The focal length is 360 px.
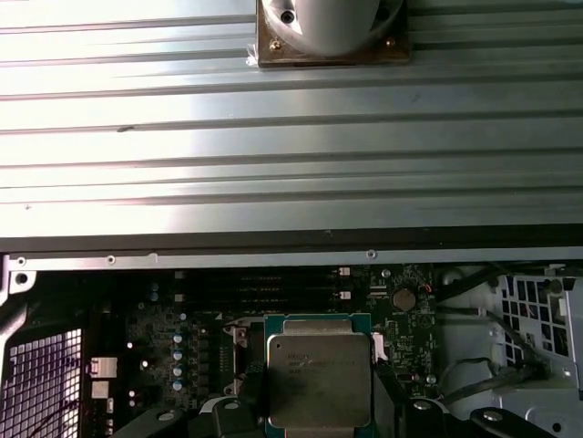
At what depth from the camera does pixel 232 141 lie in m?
0.378

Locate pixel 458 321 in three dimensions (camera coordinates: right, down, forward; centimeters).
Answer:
(16.0, 9.2, 34.0)

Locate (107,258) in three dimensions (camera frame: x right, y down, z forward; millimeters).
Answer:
(-98, 18, 192)

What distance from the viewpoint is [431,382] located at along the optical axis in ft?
1.048

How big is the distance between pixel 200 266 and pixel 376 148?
249 mm

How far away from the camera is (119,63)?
1.296 ft

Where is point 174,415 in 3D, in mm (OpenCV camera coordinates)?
(-35, 58, 109)

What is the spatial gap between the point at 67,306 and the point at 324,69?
32.3cm

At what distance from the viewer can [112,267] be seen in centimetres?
19.2

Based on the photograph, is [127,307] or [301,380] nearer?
[301,380]

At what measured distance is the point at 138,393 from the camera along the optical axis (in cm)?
31.8

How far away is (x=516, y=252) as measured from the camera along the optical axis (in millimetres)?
184

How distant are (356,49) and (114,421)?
0.422m

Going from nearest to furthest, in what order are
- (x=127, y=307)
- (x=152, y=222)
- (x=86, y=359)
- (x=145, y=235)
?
(x=145, y=235), (x=86, y=359), (x=127, y=307), (x=152, y=222)

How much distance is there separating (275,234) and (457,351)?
0.248 meters

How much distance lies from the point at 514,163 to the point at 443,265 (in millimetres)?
131

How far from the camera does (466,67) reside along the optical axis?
37.8 cm

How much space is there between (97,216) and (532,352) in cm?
42.2

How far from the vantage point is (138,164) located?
380 millimetres

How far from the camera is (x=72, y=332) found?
0.942ft

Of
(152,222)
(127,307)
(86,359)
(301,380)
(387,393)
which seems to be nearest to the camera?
(387,393)

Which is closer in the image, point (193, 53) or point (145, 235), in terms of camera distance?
point (145, 235)

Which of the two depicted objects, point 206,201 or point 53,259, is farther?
point 206,201
